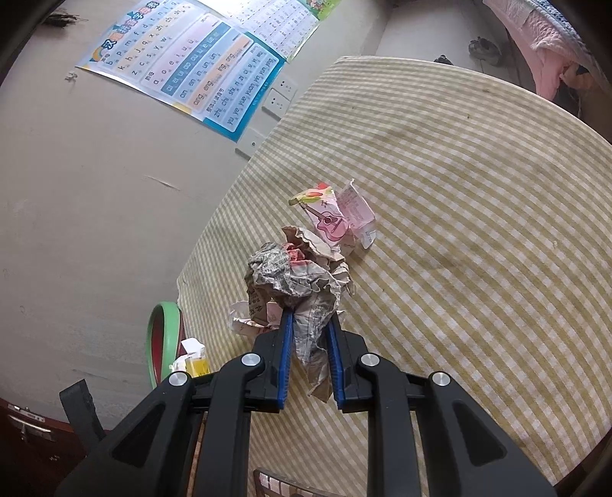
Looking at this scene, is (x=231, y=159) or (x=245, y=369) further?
(x=231, y=159)

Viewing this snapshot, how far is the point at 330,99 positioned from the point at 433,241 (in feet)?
0.808

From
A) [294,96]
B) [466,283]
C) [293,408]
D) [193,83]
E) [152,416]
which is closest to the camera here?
[152,416]

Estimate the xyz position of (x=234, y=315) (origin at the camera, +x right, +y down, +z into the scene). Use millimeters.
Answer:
(-75, 60, 231)

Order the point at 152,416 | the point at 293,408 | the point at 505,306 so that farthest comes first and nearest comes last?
the point at 293,408
the point at 505,306
the point at 152,416

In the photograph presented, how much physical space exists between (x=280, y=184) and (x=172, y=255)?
1.439ft

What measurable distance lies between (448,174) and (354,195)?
0.252 feet

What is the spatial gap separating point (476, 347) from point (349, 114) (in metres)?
0.263

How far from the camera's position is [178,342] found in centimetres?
33.6

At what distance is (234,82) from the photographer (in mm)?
539

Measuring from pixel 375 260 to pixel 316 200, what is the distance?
0.063 m

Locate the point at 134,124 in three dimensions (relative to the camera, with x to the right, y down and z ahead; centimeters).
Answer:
(-42.9, -33.4, 39.6)

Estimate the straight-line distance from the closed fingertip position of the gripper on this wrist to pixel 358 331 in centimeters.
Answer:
5.5

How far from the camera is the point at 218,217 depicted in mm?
374

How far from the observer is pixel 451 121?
149mm

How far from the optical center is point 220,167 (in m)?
0.597

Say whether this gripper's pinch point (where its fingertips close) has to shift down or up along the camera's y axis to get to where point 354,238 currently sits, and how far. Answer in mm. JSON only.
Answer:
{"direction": "up", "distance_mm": 51}

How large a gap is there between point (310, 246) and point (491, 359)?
132mm

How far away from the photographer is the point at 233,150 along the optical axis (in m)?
0.609

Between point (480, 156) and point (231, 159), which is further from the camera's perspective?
point (231, 159)

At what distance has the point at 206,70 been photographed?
468 millimetres

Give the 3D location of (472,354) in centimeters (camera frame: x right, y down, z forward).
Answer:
(10.0, 5.8, 10.7)

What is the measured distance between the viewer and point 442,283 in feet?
0.440

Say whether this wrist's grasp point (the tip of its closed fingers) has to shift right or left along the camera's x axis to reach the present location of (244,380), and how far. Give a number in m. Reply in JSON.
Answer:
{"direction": "left", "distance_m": 0.022}

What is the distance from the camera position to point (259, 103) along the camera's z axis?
2.023 ft

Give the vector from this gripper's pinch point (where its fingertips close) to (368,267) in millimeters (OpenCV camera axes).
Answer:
(46, -29, 46)
